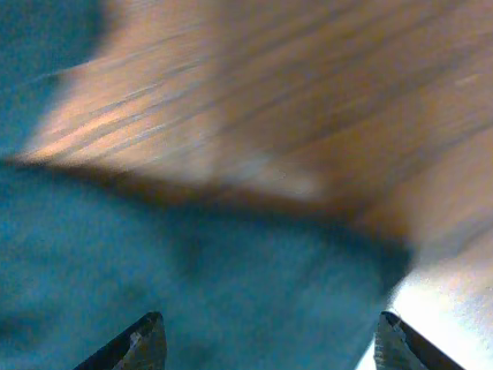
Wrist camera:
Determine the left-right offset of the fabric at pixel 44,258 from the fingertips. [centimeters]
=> left 8.0 cm
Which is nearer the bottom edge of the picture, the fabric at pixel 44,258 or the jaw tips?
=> the jaw tips
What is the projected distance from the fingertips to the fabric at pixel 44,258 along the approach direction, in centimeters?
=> approximately 3.9 cm
